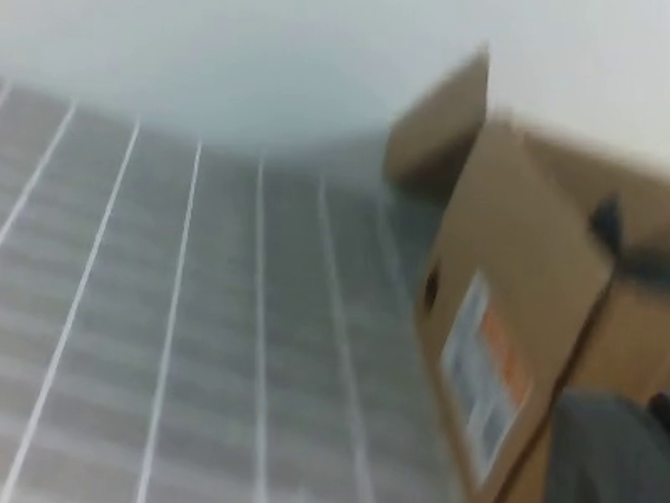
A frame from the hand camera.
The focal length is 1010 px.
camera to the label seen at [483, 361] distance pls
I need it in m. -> The camera is 0.494 m from the label seen at [483, 361].
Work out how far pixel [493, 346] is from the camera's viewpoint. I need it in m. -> Maybe 0.486 m.
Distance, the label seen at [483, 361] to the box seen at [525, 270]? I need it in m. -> Best guess: 0.049 m.
